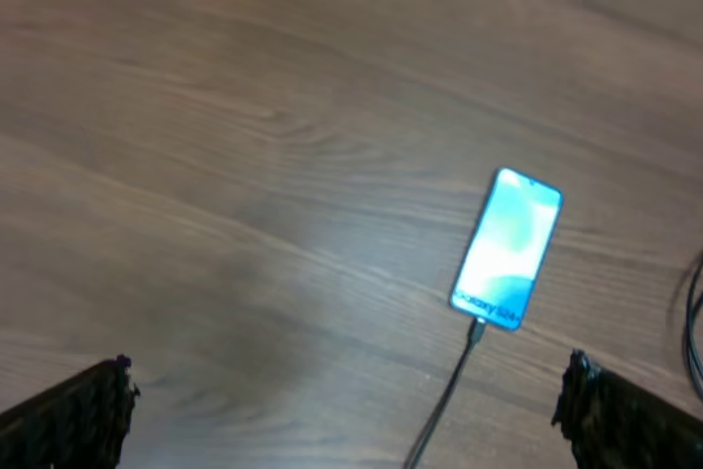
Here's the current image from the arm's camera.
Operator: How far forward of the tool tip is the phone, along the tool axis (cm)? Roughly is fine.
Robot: around 32 cm
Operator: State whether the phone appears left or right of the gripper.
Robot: right
